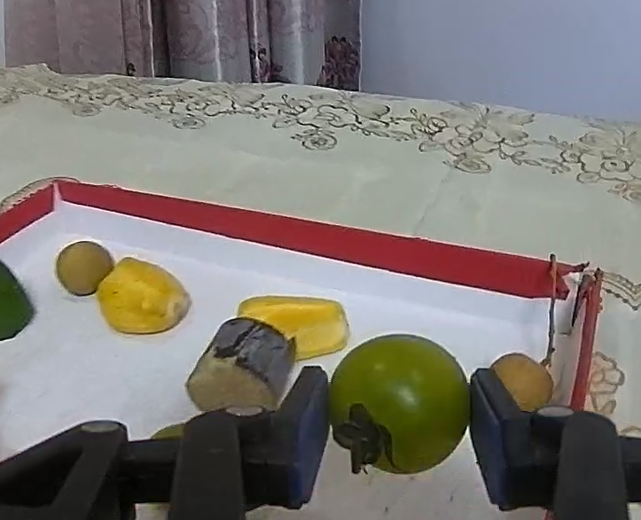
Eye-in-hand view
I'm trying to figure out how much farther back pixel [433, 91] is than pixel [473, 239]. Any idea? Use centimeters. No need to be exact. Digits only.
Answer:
89
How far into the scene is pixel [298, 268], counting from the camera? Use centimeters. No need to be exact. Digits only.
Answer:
34
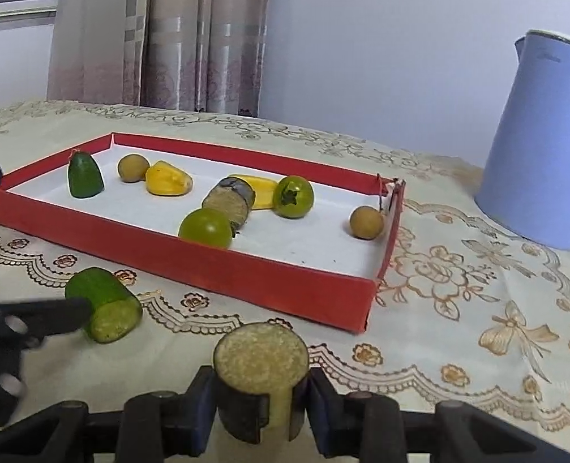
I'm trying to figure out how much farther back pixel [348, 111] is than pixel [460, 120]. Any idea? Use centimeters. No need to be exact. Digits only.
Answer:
20
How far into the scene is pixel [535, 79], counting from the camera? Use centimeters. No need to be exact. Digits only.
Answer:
38
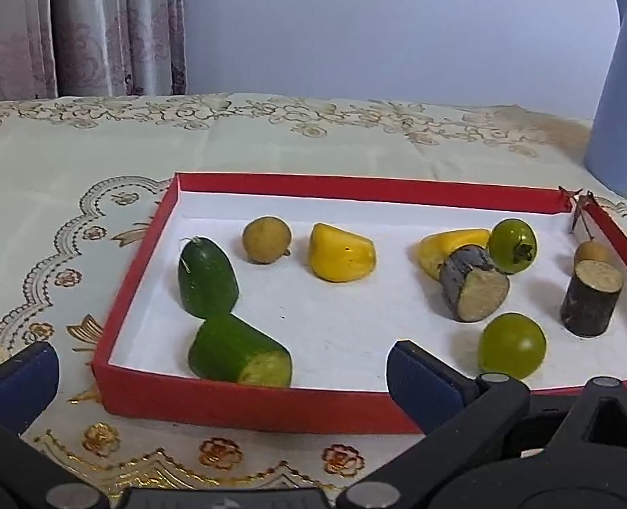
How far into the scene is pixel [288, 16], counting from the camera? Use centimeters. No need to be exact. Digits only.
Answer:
115
